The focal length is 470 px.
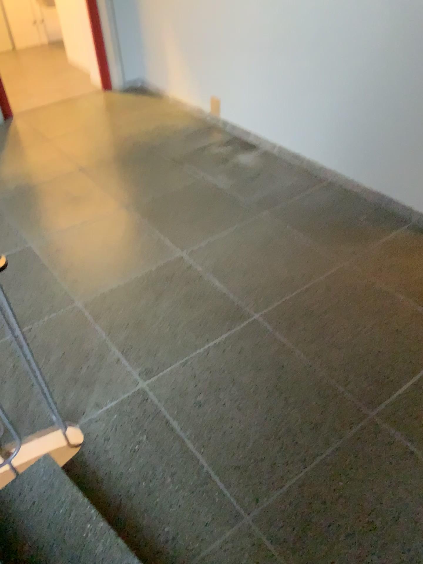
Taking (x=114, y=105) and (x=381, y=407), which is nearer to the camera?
(x=381, y=407)

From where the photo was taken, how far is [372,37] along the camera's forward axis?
2674 millimetres

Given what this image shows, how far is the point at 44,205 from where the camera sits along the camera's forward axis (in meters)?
3.32

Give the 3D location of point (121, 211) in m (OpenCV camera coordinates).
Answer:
(-0.61, -0.44, 3.21)

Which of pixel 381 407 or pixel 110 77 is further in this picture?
pixel 110 77

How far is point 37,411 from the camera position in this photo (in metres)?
2.09

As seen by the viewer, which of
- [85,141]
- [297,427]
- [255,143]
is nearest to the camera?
[297,427]

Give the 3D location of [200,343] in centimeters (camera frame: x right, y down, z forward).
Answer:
(-5, 33, 229)

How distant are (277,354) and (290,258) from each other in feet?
2.44

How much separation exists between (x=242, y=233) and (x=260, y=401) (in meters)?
1.24

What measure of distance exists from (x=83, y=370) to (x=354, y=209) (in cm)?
200

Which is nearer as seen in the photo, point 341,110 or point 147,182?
point 341,110

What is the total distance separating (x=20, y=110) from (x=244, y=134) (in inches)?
94.3

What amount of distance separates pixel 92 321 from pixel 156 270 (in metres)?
0.50

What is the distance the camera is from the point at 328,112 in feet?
10.3

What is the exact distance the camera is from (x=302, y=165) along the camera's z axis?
352 centimetres

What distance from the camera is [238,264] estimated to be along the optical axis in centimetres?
273

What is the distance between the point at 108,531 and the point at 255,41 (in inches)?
128

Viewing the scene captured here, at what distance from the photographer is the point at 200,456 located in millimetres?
1833

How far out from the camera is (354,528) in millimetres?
1609

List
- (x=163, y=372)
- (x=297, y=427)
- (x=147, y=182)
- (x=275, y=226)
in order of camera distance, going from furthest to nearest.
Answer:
(x=147, y=182), (x=275, y=226), (x=163, y=372), (x=297, y=427)

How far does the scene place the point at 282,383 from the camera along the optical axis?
6.84ft

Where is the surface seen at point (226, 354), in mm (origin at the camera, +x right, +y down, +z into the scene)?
(78, 374, 2225)
